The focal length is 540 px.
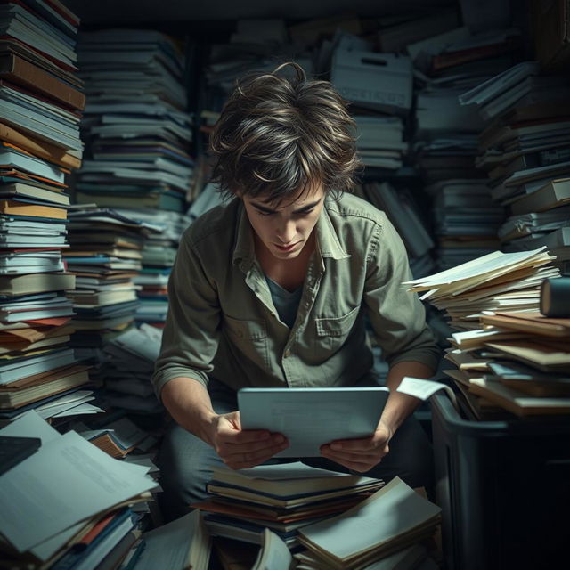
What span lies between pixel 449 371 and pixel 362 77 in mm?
1360

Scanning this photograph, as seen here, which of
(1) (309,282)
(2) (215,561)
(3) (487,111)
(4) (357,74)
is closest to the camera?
(2) (215,561)

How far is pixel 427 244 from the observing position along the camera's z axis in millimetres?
2137

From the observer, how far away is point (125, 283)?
2.02 meters

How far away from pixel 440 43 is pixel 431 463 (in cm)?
160

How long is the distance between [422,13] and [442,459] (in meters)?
1.90

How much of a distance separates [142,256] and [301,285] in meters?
0.98

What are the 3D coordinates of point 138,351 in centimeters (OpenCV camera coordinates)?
(-50, 22, 182)

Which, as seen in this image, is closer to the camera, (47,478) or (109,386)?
(47,478)

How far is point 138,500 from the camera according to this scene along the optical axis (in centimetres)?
98

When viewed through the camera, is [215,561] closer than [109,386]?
Yes

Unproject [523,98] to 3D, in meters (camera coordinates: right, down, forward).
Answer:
(0.74, -0.58, 1.67)

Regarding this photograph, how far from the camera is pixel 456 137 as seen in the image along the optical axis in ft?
6.65

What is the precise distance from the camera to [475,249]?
2.02 metres

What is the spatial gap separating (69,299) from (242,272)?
1.71 ft

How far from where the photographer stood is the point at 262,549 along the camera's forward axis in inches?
39.6

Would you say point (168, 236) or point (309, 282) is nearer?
point (309, 282)

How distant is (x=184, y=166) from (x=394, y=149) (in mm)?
884

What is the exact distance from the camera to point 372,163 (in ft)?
6.84

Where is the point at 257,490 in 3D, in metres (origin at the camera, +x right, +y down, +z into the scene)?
(-0.06, 0.42, 1.09)

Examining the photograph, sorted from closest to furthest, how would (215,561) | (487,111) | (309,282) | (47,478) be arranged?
(47,478)
(215,561)
(309,282)
(487,111)

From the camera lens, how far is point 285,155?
1141mm

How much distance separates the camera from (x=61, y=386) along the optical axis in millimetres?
1448
